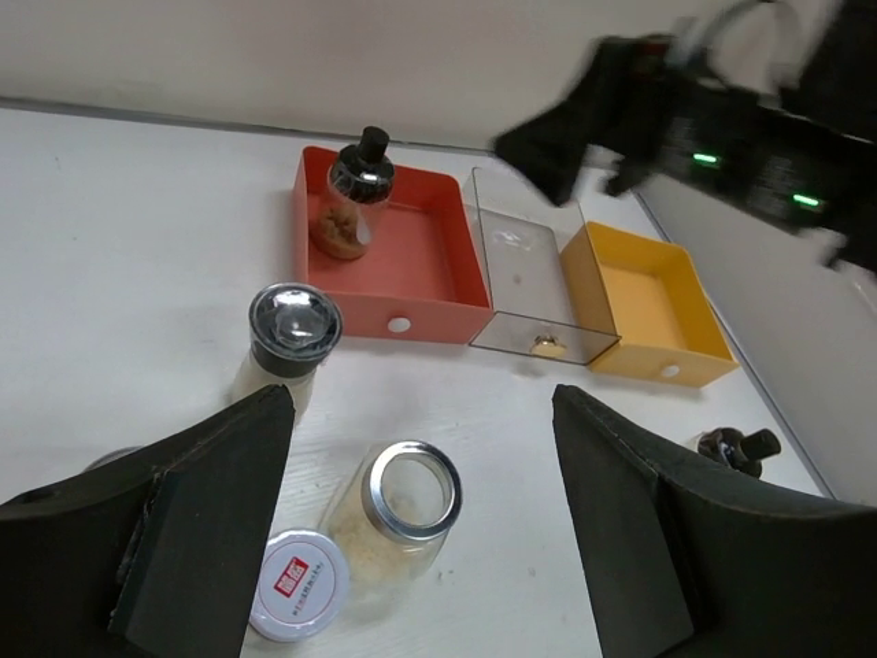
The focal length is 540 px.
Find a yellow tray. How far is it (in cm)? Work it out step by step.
Pixel: (644, 318)
Endpoints: (602, 225), (670, 381)
Apparent size = sqrt((670 - 602)**2 + (381 - 225)**2) = 170 px
Real size ~ 21.9 cm
Depth = focal length * real size / apparent size = 540 * 21.9 / 170 = 69.6 cm
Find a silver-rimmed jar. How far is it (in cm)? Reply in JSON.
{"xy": [391, 517], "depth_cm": 33.6}
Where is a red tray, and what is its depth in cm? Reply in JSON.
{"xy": [418, 280], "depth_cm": 59.4}
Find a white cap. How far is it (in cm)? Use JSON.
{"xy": [303, 590], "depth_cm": 30.2}
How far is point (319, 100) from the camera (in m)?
0.641
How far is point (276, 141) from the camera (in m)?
0.622
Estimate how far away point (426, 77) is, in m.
0.667
